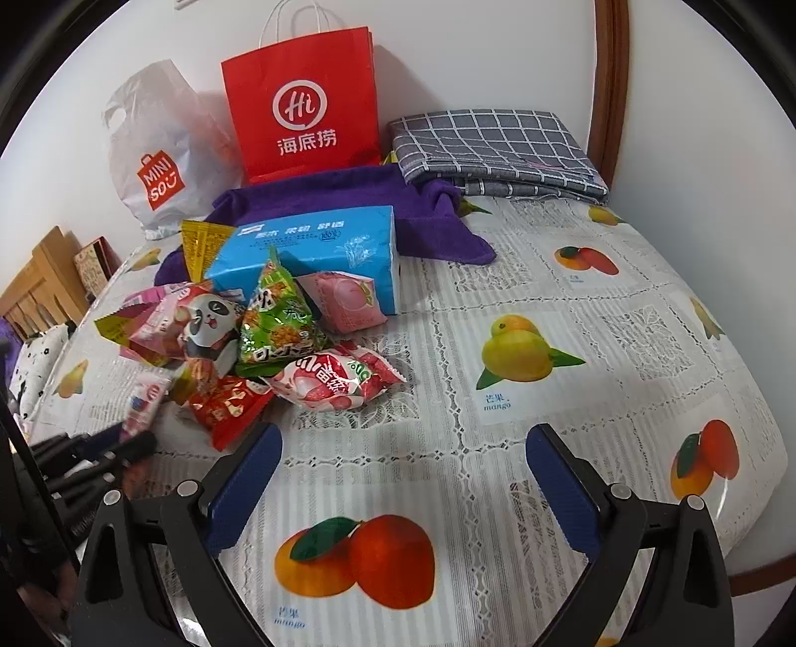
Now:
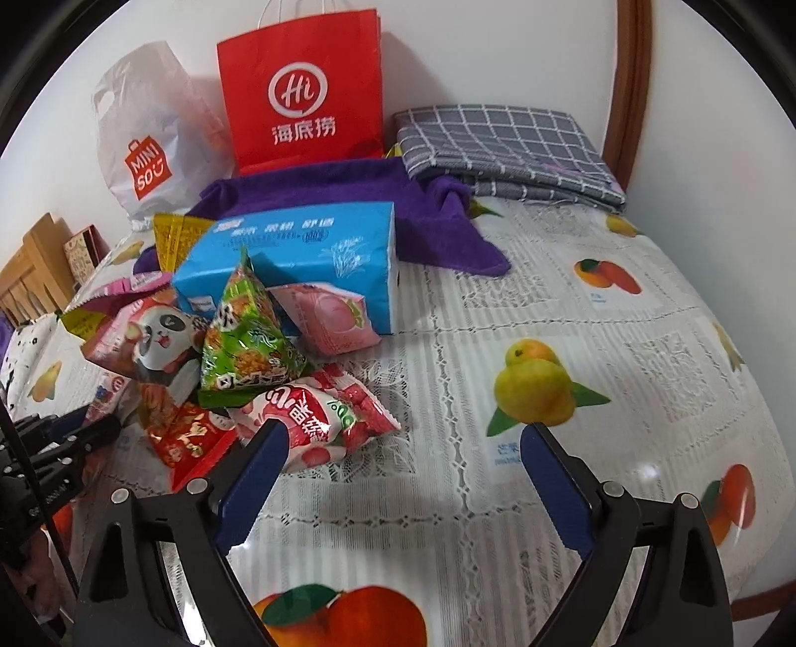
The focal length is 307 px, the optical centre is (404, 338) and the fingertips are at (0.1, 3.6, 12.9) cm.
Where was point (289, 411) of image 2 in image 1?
[316, 373]
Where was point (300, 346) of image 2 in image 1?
[321, 325]
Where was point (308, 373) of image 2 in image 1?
[329, 346]
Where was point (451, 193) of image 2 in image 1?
[443, 195]
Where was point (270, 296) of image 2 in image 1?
[298, 283]
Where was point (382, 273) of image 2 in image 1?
[386, 263]
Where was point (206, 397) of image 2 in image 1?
[243, 369]
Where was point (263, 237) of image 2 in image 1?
[285, 238]
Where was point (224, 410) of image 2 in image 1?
[259, 378]
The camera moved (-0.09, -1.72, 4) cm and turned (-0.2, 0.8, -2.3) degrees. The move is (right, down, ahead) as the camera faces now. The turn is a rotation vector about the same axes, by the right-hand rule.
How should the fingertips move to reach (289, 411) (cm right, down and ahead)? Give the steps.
Same point in image 1: (316, 373)
Lens distortion: too large to triangulate
Depth by eye ≈ 13.8 cm
Right of the camera ≈ -5.5 cm
Down from the camera ≈ 3.5 cm
Offset = (right, down, depth) - fingertips = (-5.5, 3.5, 13.8) - (0.1, 3.6, 12.9) = (-5.6, -0.1, 0.9) cm
Between the fingers? no
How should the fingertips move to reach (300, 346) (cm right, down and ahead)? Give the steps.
Same point in image 1: (321, 325)
Lens distortion: small
Corrected for the turn = (321, 325) rotated by (0.2, -0.8, 2.3) degrees = (317, 320)
Shift in y = 320 - 346 = -26 px
Pixels from centre = 320 - 338 = -18 px
Depth = (focal length × move down - pixels from centre × move ahead) / shift = (307 × (-1.72) - (-18) × 4) / (-26) = (-528.04 - (-72)) / (-26) = -456.04 / (-26) = 17.5 cm
Right of the camera ≈ -6.2 cm
Down from the camera ≈ 0.5 cm
Offset = (right, down, depth) - fingertips = (-6.2, 0.5, 17.5) - (0.1, 3.6, 12.9) = (-6.3, -3.1, 4.6) cm
Between the fingers? no
